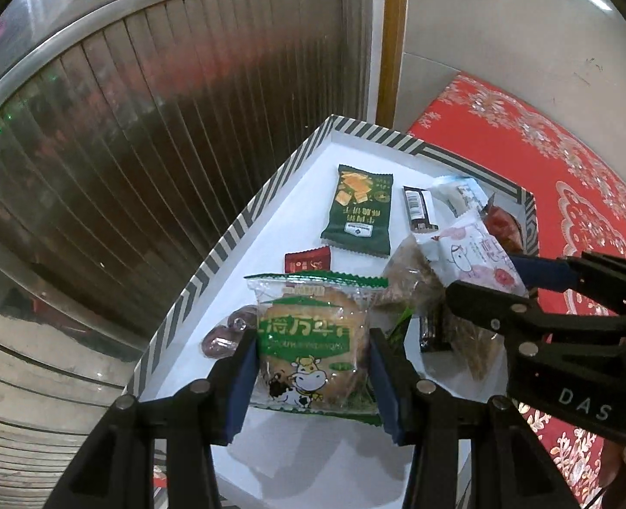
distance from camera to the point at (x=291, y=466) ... 127 mm.
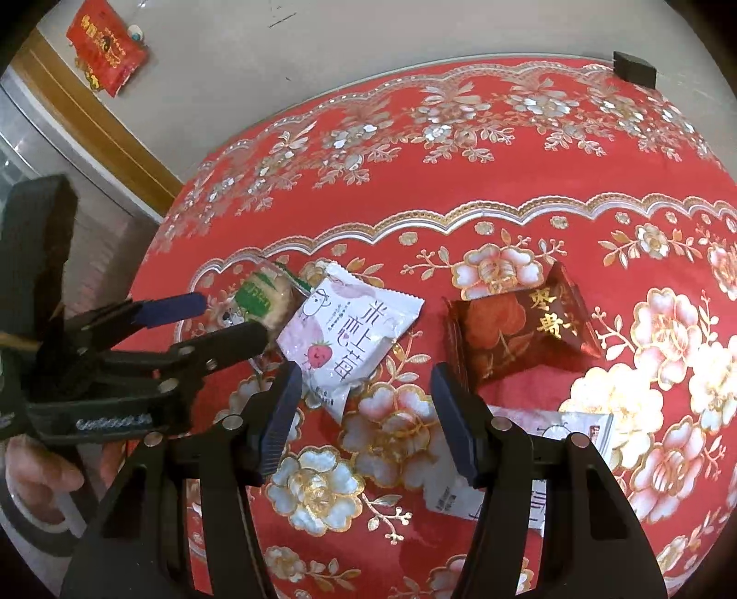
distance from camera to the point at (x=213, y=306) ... 227 mm.
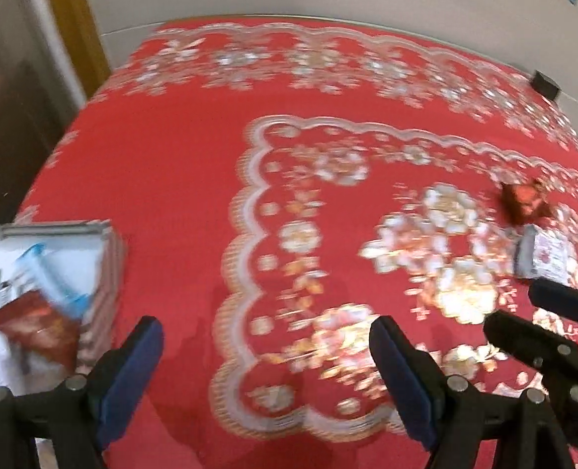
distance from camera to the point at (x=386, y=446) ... 152 mm.
